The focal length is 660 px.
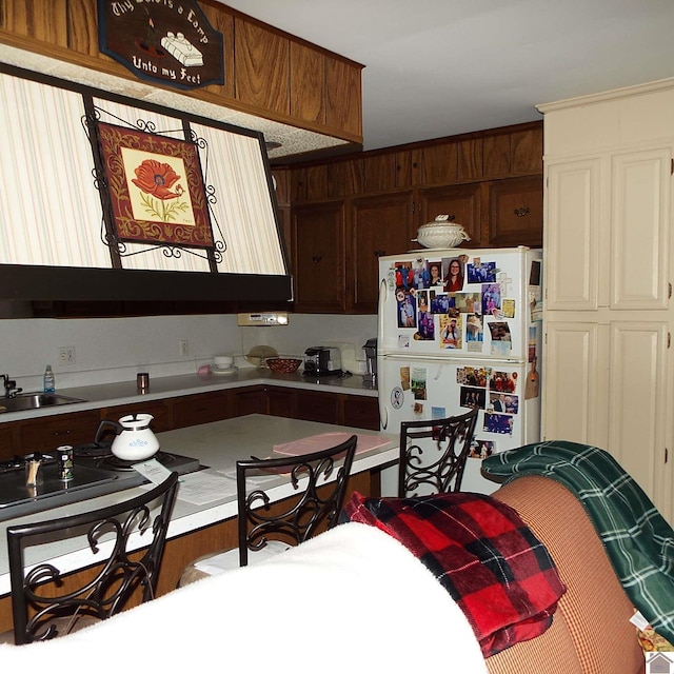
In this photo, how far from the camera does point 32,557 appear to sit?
60.9 inches

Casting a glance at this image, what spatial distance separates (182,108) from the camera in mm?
2268

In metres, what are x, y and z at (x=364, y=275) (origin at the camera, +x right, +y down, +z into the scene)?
(0.19, -0.42, 4.50)

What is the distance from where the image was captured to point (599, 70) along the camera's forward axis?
9.46 feet

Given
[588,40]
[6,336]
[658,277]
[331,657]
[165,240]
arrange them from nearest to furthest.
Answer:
[331,657] < [165,240] < [588,40] < [658,277] < [6,336]

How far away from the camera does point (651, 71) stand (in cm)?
292

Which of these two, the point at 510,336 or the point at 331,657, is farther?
the point at 510,336

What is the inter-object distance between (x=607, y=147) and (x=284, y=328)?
2.94 meters

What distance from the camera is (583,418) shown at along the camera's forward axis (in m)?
3.42

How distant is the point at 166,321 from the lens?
488 centimetres

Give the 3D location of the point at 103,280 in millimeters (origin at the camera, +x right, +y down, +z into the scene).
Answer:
(-679, -164, 1915)

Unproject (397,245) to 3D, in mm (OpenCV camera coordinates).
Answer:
(399, -600, 4336)

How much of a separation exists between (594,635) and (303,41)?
2.19 m

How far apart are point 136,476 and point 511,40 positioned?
6.84 ft

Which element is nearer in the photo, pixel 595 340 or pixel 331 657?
pixel 331 657

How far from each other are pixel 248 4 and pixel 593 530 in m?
1.97

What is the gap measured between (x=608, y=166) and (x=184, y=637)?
122 inches

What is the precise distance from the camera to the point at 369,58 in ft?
8.79

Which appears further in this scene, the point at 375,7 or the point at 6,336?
the point at 6,336

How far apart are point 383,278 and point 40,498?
2.44 meters

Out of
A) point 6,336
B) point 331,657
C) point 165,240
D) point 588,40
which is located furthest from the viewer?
point 6,336

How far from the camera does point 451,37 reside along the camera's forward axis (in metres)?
2.47

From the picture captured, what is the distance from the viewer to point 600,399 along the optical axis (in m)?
3.37
